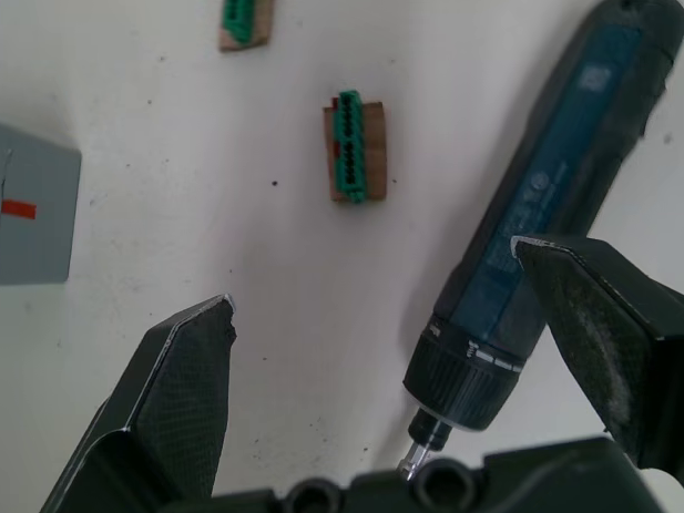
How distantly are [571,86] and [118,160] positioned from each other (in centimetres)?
21.1

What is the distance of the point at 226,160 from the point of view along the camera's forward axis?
0.690 ft

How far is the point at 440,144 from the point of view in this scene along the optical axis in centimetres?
18.7

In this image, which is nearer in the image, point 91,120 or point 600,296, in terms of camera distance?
point 600,296

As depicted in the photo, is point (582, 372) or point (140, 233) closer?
point (582, 372)

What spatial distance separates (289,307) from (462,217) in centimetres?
8.6

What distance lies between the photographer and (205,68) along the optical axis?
218mm

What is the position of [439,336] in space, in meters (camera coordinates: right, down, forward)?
(0.035, 0.029, 0.155)

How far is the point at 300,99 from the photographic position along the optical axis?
0.205 metres

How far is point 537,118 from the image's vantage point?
6.68 inches

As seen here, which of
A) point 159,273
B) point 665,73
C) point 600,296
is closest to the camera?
point 600,296

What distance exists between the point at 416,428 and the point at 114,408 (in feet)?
0.396

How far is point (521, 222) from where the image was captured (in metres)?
0.152

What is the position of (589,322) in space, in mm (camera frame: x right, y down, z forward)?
(44, 12, 76)

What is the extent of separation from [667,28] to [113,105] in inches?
9.78

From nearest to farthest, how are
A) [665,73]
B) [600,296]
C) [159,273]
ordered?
[600,296], [665,73], [159,273]

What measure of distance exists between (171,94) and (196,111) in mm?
18

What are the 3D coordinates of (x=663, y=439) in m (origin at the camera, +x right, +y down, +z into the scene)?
(0.048, 0.027, 0.064)

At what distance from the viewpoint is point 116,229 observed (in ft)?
0.716

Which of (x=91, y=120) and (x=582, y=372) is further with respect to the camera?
(x=91, y=120)

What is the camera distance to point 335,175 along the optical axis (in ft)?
0.599

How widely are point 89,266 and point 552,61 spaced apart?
0.791 feet

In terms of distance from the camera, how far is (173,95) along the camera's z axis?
0.722 feet
